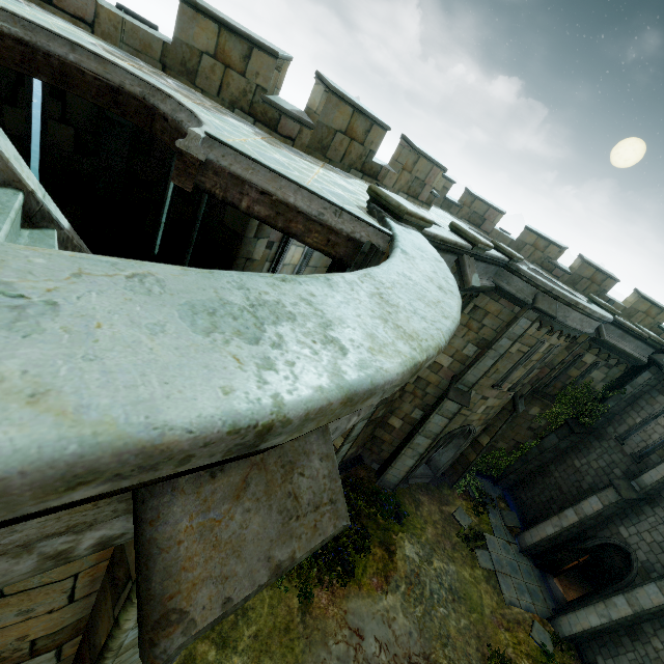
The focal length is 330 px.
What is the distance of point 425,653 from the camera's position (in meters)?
10.3

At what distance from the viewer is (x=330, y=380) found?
1.25 meters

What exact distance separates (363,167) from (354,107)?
1.65 m

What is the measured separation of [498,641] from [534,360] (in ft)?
32.6

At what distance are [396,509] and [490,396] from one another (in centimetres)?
616

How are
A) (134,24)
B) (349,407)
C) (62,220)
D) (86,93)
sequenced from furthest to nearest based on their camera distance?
(134,24)
(86,93)
(62,220)
(349,407)

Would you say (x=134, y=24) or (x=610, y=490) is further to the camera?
(x=610, y=490)

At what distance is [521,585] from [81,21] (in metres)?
22.4

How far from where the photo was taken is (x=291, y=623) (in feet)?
30.5

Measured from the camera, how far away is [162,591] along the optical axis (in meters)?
1.01

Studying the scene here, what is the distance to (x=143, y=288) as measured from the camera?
1.15m

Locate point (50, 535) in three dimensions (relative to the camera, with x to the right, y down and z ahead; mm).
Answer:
(-881, 637, 1038)

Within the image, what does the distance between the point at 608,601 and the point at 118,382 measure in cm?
1809

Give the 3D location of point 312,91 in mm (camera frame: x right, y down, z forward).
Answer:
(-438, -5482, 7578)

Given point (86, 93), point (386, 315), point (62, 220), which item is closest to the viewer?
point (386, 315)

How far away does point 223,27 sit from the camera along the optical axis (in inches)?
267

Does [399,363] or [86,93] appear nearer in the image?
[399,363]

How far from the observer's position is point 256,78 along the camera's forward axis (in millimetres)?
7055

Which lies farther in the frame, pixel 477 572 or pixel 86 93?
pixel 477 572

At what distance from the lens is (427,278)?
3.28m

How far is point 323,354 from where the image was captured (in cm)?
136

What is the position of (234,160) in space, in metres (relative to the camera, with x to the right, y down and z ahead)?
(-1.20, -2.12, 4.09)

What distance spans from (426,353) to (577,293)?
19148 millimetres
